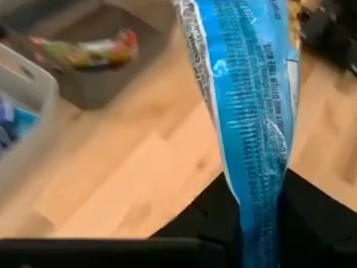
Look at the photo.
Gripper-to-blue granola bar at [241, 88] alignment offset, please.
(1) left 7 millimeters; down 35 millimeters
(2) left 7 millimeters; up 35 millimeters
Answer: (2) left 7 millimeters; up 35 millimeters
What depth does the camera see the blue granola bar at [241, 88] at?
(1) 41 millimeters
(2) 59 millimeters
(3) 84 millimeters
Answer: (3) 84 millimeters
